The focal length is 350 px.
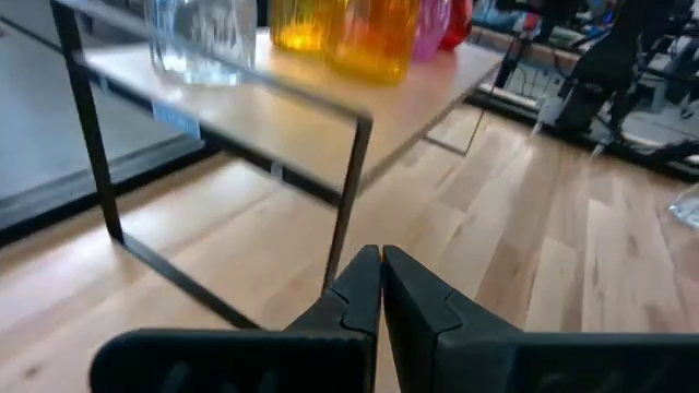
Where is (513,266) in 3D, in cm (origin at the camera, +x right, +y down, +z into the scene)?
(16.0, 6.7, 34.9)

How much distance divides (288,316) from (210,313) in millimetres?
56

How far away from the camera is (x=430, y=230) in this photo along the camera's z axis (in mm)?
373

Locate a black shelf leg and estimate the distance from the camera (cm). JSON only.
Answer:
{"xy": [348, 191], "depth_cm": 14.8}

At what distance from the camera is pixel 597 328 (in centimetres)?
30.4

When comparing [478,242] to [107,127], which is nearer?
[478,242]

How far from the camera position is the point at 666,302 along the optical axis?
0.34 metres

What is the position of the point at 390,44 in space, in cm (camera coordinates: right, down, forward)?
(2.8, -11.1, 25.3)

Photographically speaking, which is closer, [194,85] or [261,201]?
[194,85]

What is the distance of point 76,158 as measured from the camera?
66.19 inches

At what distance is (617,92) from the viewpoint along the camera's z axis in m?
0.58

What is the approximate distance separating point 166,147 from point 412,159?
0.31m

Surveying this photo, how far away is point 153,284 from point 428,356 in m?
0.26

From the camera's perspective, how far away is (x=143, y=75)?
202 millimetres

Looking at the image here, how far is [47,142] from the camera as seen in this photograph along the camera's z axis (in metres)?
1.74

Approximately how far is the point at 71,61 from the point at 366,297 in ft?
0.74

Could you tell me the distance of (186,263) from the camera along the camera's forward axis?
285mm
